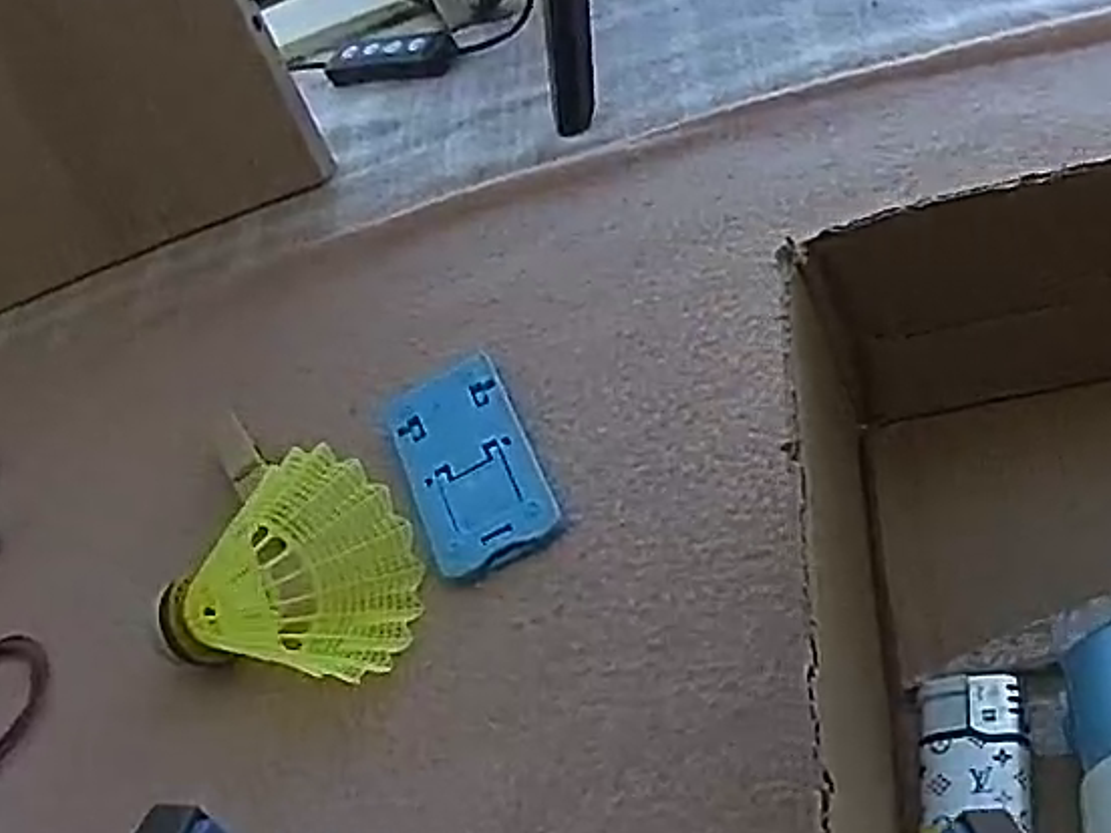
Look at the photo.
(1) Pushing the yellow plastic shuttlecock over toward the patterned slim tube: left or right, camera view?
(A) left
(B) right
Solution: B
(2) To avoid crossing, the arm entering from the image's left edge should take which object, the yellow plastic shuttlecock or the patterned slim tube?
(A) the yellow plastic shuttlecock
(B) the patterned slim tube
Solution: A
